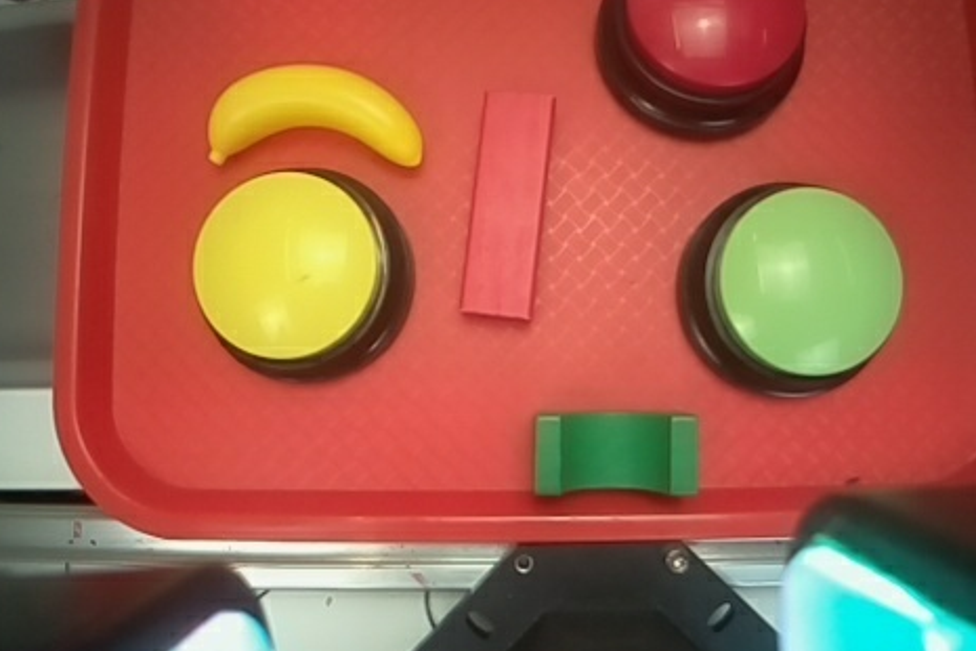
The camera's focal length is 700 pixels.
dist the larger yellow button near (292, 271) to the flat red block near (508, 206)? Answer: 88 mm
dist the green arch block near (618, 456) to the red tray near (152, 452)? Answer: 190 mm
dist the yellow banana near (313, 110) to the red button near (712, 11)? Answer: 161 mm
